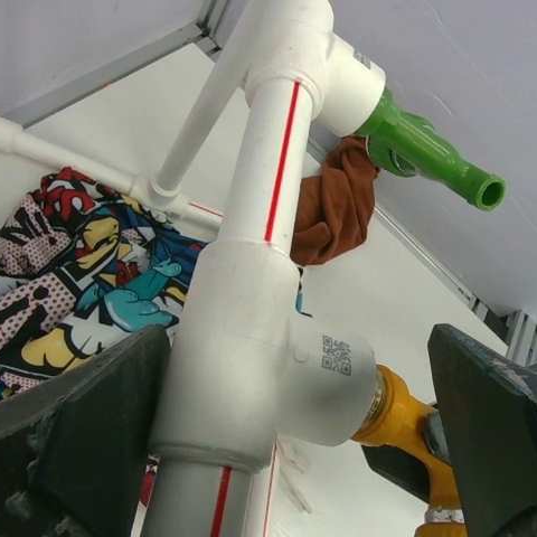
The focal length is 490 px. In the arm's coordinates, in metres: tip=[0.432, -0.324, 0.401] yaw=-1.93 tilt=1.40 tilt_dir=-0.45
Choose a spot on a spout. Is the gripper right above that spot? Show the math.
Spout: pixel (408, 150)
Where the gripper would land: (298, 330)
Error right in the image ≈ 0.073 m
Error up in the image ≈ 0.118 m
Image right, in the arm's axes = (cos(yaw), sin(yaw)) = (cos(-1.93), sin(-1.93)) = (-0.352, -0.936)
Image up, in the arm's axes = (-sin(yaw), cos(yaw)) = (0.936, -0.352)
Move = error right * image right + error up * image up = 0.073 * (-0.352, -0.936) + 0.118 * (0.936, -0.352) = (0.085, -0.110) m
Target = tip + move = (0.432, -0.324) + (0.085, -0.110) = (0.517, -0.434) m
Distance to move = sqrt(0.085^2 + (-0.110)^2) = 0.139 m
Lined up (within 0.02 m)? 0.139 >= 0.02, so no
